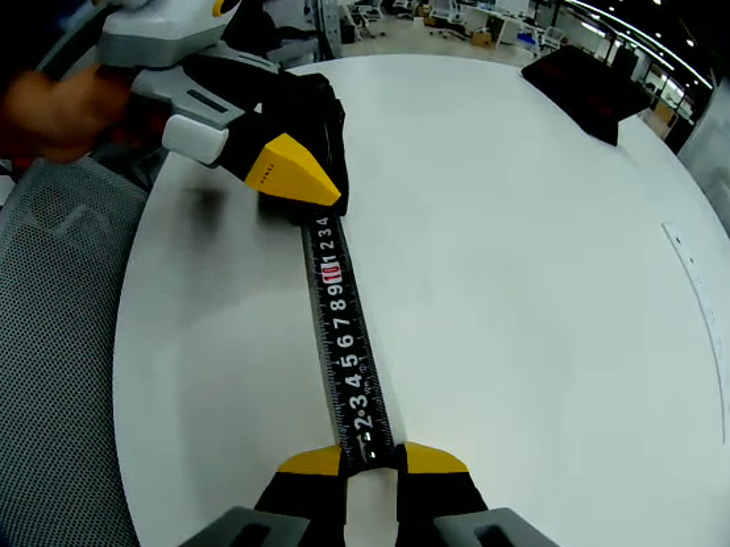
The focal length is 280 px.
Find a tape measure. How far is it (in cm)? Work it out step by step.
Location: (351, 378)
Edge pixels: (319, 347), (367, 337)
Size in the image = sqrt((367 - 319)^2 + (347 - 337)^2) = 49 px
Physical size: about 2.2 cm
Depth = focal length * physical size / size in the image = 280 * 2.2 / 49 = 12.6 cm
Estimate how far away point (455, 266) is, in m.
0.161
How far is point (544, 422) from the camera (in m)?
0.122
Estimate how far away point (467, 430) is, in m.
0.124
